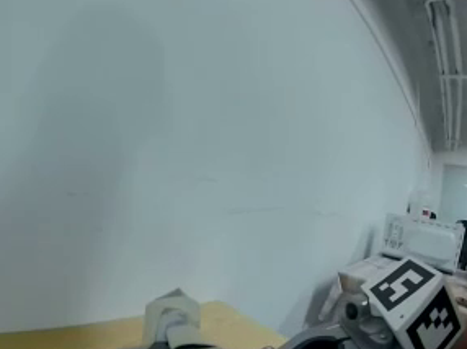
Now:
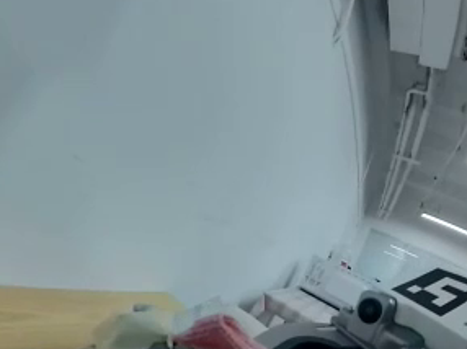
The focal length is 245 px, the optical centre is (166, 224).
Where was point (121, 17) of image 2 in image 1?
[66, 44]
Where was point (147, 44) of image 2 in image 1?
[104, 58]
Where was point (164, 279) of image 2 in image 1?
[211, 288]
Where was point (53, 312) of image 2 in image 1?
[87, 348]
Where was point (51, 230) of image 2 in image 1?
[69, 269]
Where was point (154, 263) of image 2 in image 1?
[194, 274]
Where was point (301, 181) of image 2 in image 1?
[345, 137]
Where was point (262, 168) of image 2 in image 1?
[291, 137]
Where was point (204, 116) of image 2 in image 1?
[198, 105]
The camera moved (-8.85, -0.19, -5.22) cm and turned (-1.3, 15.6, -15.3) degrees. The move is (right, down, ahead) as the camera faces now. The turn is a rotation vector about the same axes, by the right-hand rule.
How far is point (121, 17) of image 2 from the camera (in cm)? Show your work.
Same point in image 1: (66, 44)
Lens distortion: too large to triangulate
Depth ≈ 34.0 cm
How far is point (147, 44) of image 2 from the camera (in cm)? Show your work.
Same point in image 1: (104, 58)
Lens distortion: too large to triangulate
Depth ≈ 39.2 cm
